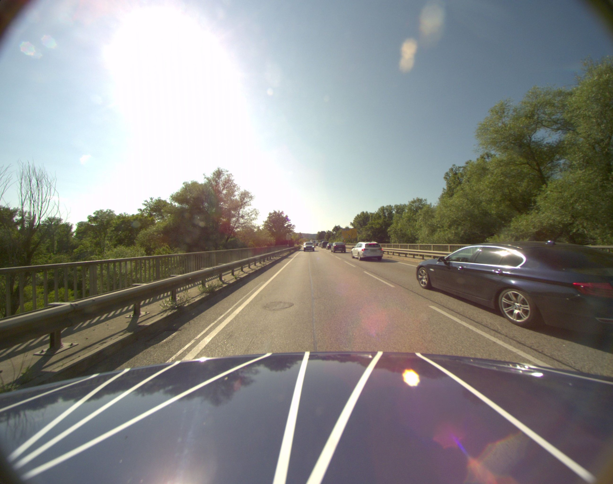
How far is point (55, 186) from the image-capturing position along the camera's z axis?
580 inches

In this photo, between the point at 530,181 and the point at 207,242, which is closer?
the point at 530,181

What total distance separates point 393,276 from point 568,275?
7224 millimetres

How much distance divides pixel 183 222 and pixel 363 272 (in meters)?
26.7

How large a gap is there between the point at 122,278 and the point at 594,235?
22075mm

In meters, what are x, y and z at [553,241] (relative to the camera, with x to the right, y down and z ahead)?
(18.58, -0.23, 16.28)

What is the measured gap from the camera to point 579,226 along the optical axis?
13.4 metres

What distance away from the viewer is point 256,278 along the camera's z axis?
1039cm

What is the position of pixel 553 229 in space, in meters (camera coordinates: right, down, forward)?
(17.38, -1.05, 15.22)

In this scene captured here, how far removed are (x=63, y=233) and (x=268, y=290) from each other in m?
17.5

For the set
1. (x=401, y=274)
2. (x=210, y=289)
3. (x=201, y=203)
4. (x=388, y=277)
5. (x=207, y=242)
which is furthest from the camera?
(x=201, y=203)

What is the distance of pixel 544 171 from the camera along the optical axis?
16976 mm

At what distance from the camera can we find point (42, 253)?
47.8ft

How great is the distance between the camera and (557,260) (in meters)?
3.45

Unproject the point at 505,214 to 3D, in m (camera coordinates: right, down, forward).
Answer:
(16.72, -2.54, 18.23)

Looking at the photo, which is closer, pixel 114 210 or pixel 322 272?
pixel 322 272

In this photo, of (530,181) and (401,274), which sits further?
(530,181)

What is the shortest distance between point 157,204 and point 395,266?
8868 centimetres

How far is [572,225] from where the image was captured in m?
14.1

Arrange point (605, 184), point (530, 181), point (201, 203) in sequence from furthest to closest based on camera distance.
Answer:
1. point (201, 203)
2. point (530, 181)
3. point (605, 184)

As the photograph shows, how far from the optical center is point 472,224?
59.1ft

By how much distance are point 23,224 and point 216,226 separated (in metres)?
16.3

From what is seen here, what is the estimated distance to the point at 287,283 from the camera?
8817 millimetres
